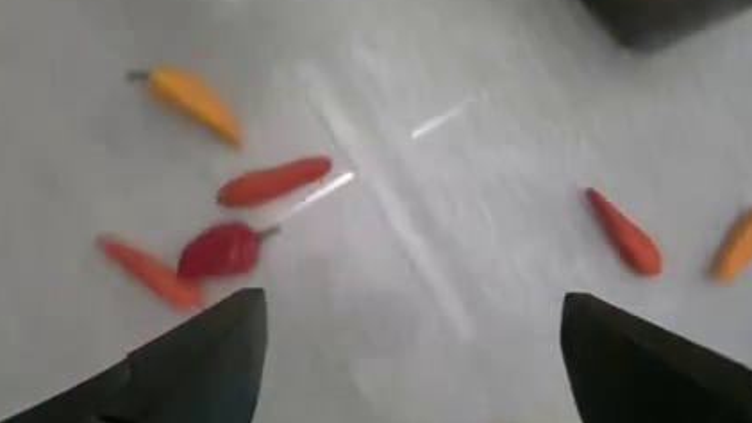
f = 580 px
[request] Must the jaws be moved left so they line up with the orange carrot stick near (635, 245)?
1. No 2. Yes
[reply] 1
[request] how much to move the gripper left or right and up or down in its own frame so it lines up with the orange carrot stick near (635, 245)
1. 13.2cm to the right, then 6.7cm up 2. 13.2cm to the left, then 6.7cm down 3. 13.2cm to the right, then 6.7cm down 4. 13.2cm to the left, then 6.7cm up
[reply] 3
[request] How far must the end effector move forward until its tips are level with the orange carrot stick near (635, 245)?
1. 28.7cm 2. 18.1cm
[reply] 2
